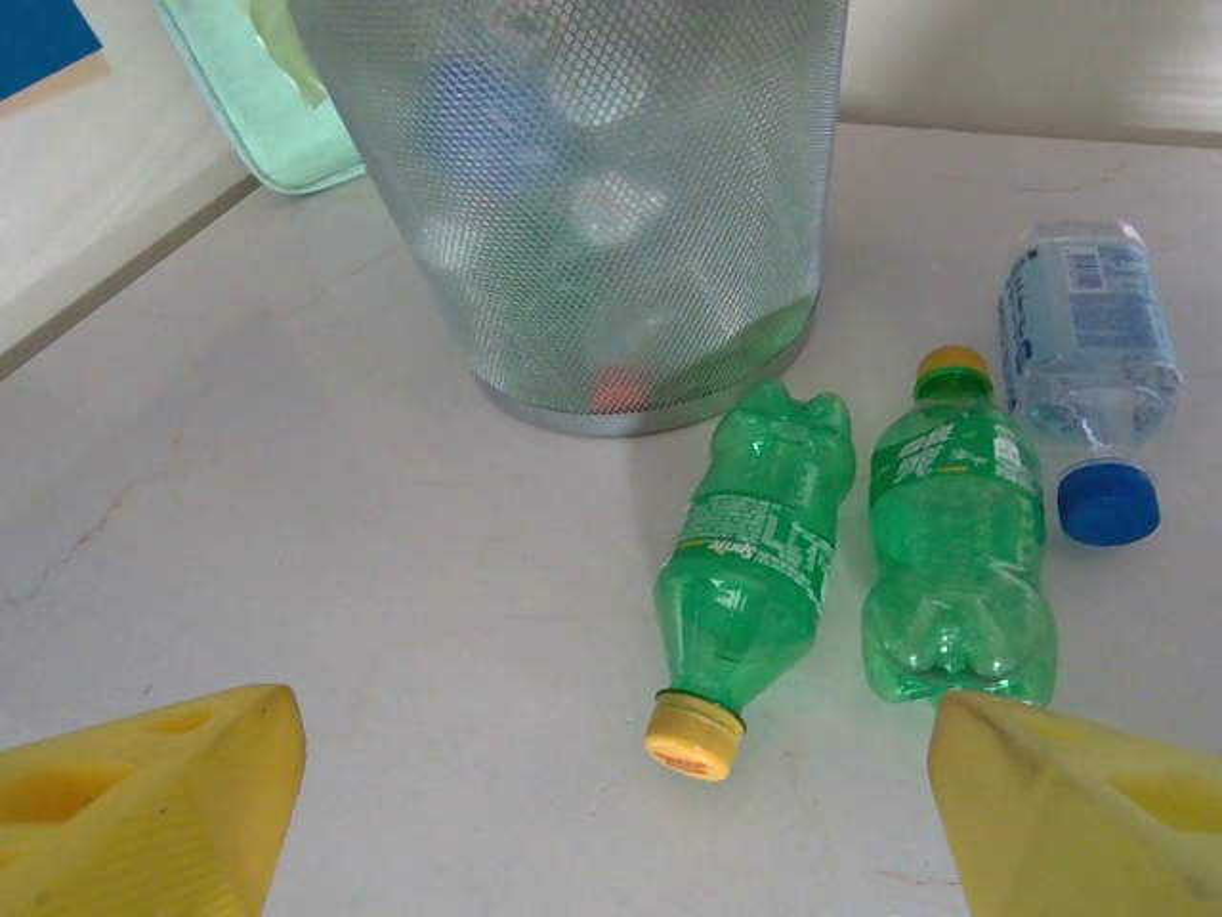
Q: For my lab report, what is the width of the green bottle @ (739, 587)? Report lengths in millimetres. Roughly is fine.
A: Roughly 56 millimetres
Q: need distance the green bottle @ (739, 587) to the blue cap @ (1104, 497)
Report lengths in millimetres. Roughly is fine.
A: Roughly 145 millimetres
